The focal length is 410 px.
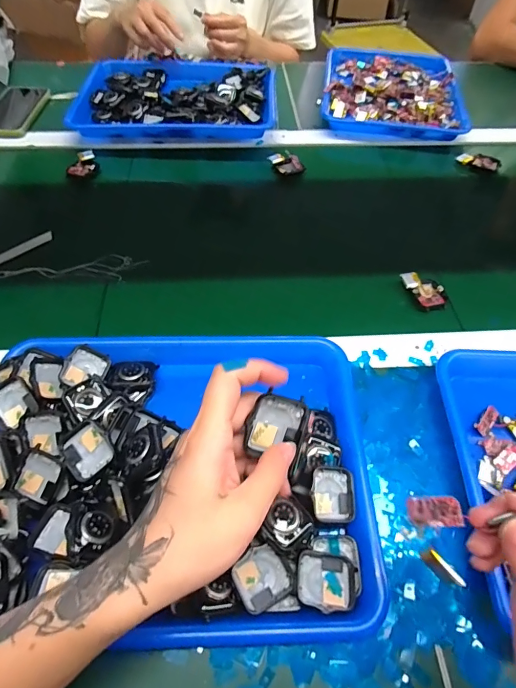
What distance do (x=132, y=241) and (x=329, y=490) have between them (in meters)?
0.708

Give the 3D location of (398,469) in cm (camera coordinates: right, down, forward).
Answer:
(12.7, 11.4, 36.7)

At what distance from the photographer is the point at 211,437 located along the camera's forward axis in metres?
0.226

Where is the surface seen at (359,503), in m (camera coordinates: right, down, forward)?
(0.082, 0.130, 0.329)

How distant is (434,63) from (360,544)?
92.3cm

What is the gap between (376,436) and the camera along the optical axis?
38.1 cm

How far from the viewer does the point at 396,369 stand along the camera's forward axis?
0.431 metres

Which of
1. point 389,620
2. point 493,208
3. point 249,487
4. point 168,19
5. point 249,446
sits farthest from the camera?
point 493,208

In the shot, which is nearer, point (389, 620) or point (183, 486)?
point (183, 486)

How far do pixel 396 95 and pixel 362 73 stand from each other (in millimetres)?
125

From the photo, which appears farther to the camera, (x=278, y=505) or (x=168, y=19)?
(x=168, y=19)

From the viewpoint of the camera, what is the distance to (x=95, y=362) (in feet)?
1.301

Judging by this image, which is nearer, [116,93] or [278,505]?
[278,505]

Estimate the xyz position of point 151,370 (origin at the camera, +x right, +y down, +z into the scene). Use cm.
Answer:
(-10.5, 2.7, 40.1)

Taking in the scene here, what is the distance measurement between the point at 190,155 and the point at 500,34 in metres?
0.717

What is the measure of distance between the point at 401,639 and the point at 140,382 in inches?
11.65

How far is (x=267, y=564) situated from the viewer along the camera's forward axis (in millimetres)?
309

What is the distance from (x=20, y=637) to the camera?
0.203 metres

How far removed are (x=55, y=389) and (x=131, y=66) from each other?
672mm

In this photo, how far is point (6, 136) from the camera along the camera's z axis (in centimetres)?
65.6

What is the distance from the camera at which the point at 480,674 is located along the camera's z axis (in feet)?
0.949

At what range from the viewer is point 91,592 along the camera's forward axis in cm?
20.8

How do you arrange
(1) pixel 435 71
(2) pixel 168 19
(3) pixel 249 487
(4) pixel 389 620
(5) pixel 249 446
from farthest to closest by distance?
(1) pixel 435 71
(2) pixel 168 19
(4) pixel 389 620
(5) pixel 249 446
(3) pixel 249 487
